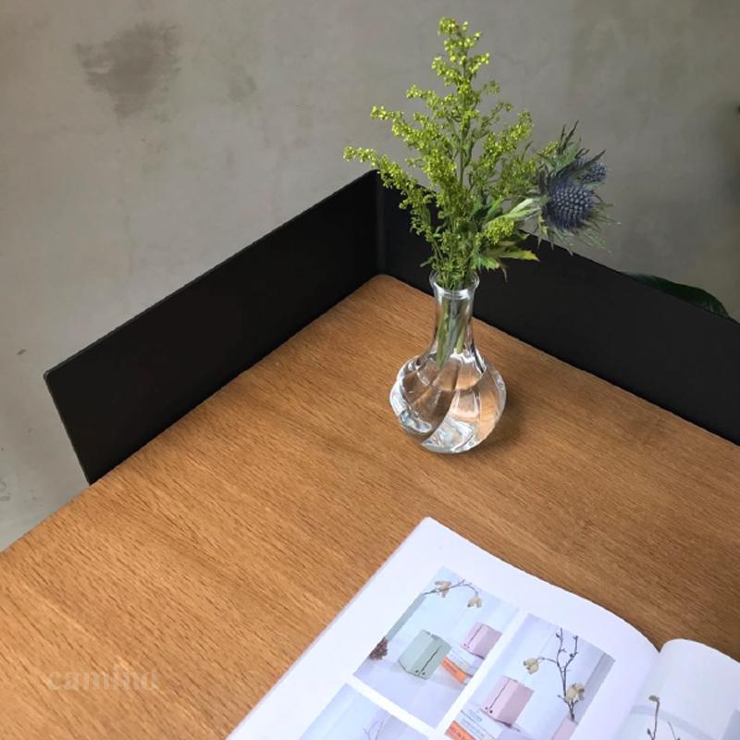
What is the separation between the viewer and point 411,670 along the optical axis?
0.72 metres

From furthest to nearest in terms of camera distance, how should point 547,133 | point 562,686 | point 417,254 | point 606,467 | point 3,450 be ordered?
point 547,133
point 3,450
point 417,254
point 606,467
point 562,686

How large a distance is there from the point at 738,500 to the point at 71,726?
62 centimetres

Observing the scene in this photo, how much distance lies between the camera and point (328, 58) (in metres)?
1.26

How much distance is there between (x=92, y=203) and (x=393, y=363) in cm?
46

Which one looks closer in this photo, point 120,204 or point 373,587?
point 373,587

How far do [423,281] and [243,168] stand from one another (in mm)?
365

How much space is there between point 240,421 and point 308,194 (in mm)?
553

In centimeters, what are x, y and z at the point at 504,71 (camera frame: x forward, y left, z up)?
(149, -23, 50)

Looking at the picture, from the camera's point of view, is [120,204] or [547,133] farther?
[547,133]

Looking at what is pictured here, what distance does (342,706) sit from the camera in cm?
70

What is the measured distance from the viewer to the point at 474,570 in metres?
0.78

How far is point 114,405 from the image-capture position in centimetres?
86

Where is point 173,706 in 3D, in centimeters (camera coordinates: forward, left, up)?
(70, 15, -26)

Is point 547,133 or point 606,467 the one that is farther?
point 547,133

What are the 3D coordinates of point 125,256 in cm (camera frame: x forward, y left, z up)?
(122, 33, 15)

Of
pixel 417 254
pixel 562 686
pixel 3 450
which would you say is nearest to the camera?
pixel 562 686

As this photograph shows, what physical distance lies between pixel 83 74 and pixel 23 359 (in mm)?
388

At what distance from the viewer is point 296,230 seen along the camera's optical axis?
3.21ft

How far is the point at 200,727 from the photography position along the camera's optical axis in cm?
69

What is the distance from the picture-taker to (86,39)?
1024 millimetres

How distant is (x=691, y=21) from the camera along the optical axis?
169cm

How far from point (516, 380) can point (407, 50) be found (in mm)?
624
